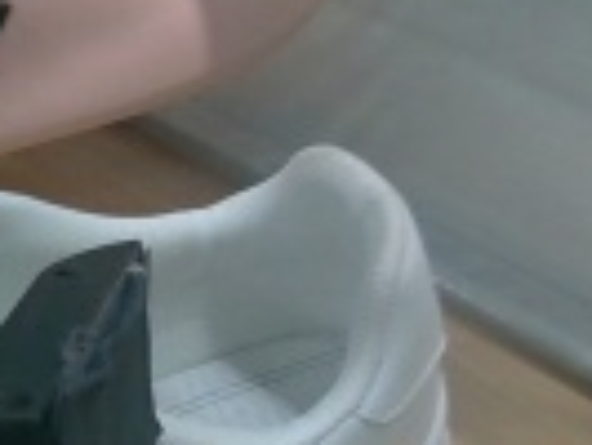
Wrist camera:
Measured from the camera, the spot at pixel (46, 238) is 0.218 meters away.
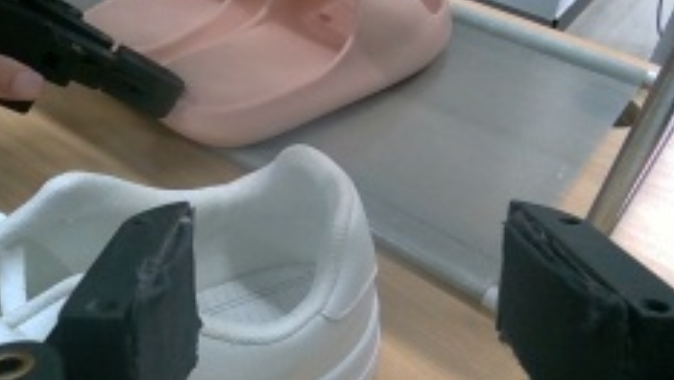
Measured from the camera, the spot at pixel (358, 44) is 0.401 meters away.
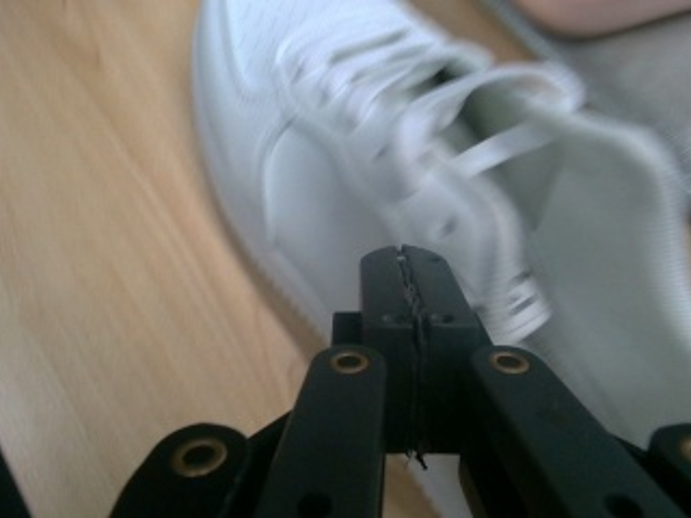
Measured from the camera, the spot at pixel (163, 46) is 0.234 meters away.
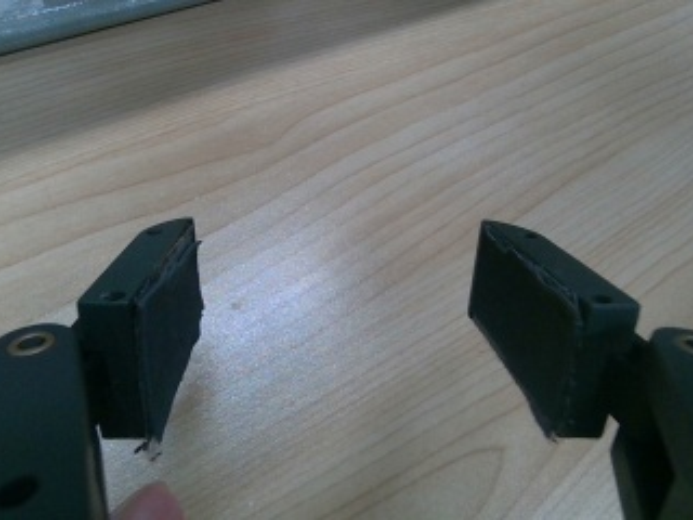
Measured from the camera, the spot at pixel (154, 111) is 0.161 meters away.
